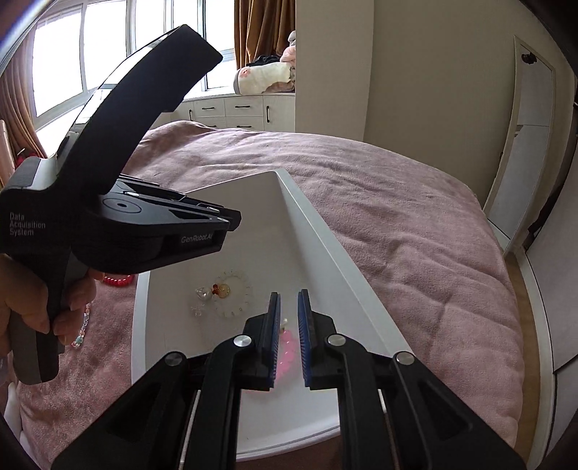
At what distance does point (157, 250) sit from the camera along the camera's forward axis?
7.4cm

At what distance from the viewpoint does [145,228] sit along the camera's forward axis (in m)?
0.064

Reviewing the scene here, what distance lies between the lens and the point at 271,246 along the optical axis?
31.4 centimetres

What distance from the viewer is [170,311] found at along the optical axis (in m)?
0.186

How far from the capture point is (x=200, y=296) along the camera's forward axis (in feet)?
0.839

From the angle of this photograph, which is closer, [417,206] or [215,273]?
[215,273]

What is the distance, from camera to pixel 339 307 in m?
0.181

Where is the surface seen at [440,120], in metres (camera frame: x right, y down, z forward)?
(0.766, -0.607, 0.805)

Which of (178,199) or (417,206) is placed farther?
(417,206)

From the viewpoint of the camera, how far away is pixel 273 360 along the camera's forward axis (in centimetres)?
7.1

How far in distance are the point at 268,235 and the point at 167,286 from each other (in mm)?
169

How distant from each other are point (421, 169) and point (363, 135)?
0.609m

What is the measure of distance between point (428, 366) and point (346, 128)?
3.601ft

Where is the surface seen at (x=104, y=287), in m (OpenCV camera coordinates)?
(-0.290, 0.073, 0.254)

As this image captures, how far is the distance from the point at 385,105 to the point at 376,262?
0.982 meters

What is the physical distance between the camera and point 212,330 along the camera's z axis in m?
0.225

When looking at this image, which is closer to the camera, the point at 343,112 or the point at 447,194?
the point at 447,194
